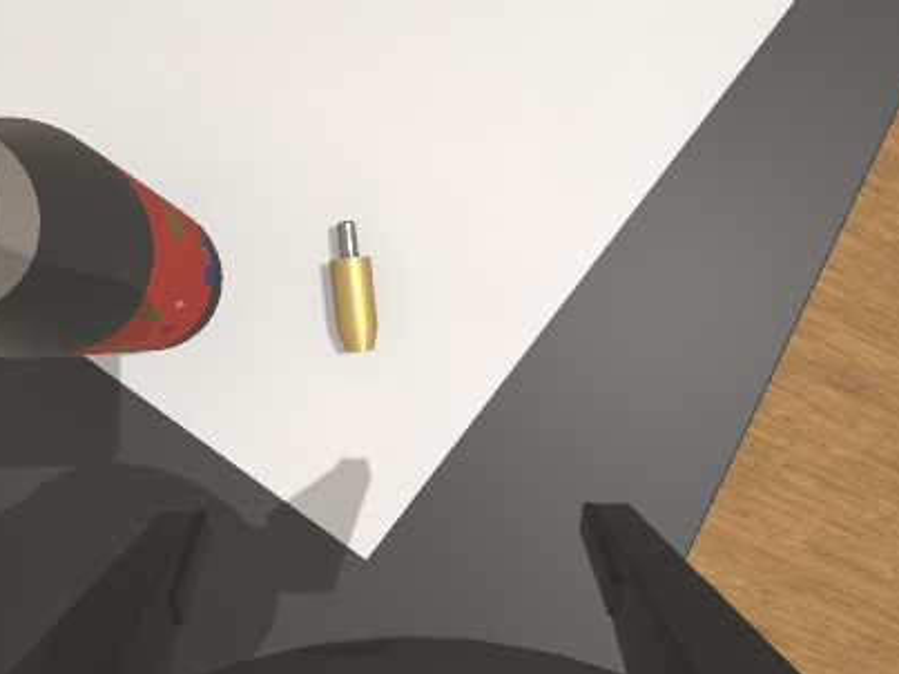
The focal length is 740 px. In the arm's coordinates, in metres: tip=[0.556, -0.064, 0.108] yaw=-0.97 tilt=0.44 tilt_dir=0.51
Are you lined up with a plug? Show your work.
Plug: at (353, 293)
Going straight down, the gripper lands at: (382, 440)
Offset right in the picture ≈ -0.007 m
Offset up in the picture ≈ 0.044 m
Picture right, in the arm's axes = (cos(yaw), sin(yaw)) = (cos(-0.97), sin(-0.97)) = (0.565, -0.825)
Picture up, in the arm's axes = (-sin(yaw), cos(yaw)) = (0.825, 0.565)
Move = offset right · picture right + offset up · picture up = -0.007 · (0.565, -0.825) + 0.044 · (0.825, 0.565) = (0.032, 0.031) m
Goal = tip + move = (0.556, -0.064) + (0.032, 0.031) = (0.588, -0.033) m
Length of the move = √(0.032² + 0.031²) = 0.045 m
Lined up (within 0.02 m)? 0.045 ≥ 0.02, so no
